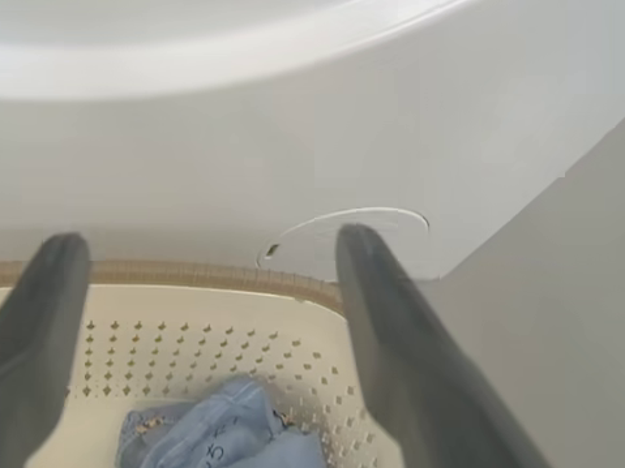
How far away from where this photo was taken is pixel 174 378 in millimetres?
376

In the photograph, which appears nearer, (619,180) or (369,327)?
(369,327)

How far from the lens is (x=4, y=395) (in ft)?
0.239

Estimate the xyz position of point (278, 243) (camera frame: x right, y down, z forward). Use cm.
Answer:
(-2.1, 0.6, 38.6)

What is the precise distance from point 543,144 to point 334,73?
14.3 centimetres

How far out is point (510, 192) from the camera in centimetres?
39.3

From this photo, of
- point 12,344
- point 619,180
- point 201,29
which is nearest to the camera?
point 12,344

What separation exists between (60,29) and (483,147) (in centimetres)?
21.7

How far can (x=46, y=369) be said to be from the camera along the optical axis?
79mm

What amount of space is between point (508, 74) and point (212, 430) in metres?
0.237

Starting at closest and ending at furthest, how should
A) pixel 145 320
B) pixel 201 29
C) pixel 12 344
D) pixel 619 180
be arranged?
1. pixel 12 344
2. pixel 201 29
3. pixel 145 320
4. pixel 619 180

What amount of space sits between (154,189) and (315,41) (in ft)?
0.360

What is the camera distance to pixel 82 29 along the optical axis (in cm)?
23.0

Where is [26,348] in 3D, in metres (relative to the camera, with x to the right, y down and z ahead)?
(-0.036, 0.015, 0.078)

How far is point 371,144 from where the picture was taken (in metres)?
0.314

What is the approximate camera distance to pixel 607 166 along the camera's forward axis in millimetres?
676

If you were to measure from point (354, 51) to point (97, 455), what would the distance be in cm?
27.8

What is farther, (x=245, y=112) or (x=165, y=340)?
(x=165, y=340)

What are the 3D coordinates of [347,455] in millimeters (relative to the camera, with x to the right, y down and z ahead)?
(17, 116, 350)

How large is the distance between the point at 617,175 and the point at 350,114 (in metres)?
0.482

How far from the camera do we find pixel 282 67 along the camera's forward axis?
0.827 ft

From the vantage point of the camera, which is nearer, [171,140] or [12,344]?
[12,344]

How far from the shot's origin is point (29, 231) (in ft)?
1.029
